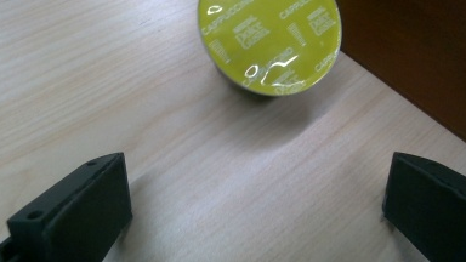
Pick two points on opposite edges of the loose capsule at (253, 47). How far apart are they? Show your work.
Actual size ≈ 5.0 cm
Edge pixels: (206, 47), (339, 47)
Size in pixels = 339 - 206 = 133 px
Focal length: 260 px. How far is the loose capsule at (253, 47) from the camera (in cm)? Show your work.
Distance from the camera = focal length × actual size / size in pixels = 260 × 5.0 / 133 = 9.8 cm
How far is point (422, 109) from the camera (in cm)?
11.8
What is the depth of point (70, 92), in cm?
12.4
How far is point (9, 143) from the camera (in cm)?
11.3
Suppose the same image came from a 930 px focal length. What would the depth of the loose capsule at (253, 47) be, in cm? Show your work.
Distance from the camera = focal length × actual size / size in pixels = 930 × 5.0 / 133 = 35.0 cm
